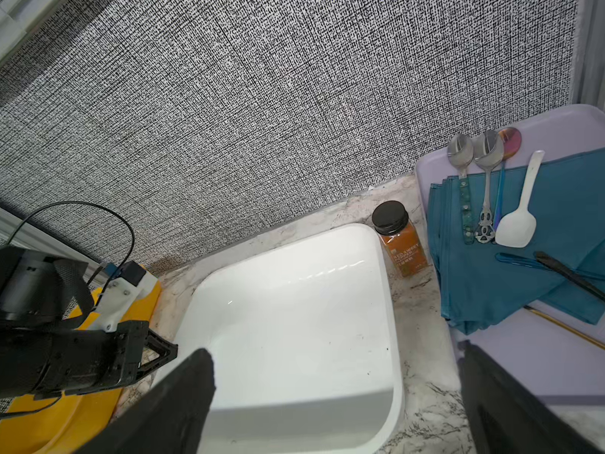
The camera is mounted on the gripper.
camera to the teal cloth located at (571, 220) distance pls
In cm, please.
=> 30.3 cm.
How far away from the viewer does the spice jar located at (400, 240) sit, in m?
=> 0.317 m.
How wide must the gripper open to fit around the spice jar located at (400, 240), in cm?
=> 4.6 cm.
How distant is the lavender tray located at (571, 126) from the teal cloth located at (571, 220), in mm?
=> 186 mm.
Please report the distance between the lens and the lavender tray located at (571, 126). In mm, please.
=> 394 mm.
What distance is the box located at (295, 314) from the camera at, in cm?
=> 37.6 cm.
